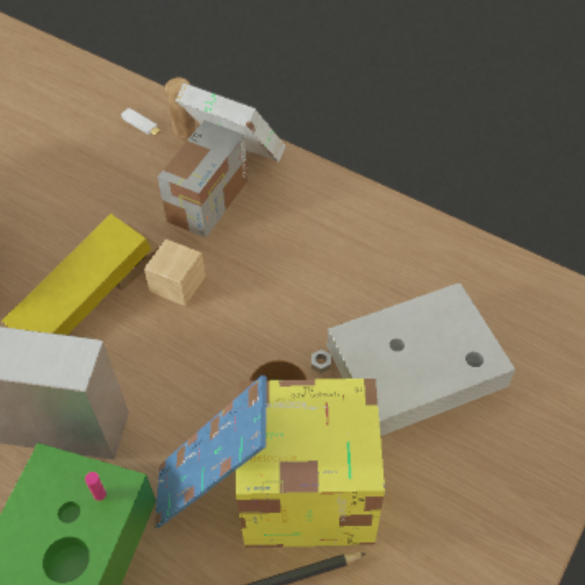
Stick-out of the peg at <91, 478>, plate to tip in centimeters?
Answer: 3
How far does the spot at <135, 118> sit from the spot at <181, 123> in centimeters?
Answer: 6
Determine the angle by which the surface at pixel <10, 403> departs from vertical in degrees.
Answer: 0
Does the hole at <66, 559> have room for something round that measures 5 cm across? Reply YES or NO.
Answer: NO
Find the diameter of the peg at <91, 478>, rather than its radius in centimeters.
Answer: 1
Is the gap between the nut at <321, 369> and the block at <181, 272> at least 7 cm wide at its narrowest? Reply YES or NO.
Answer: YES
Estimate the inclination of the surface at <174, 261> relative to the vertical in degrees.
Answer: 90
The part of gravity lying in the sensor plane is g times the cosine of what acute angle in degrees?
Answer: 55
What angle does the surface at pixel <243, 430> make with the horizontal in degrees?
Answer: 58
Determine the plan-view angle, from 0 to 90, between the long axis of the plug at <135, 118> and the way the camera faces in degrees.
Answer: 50
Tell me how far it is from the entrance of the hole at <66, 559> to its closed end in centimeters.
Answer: 2
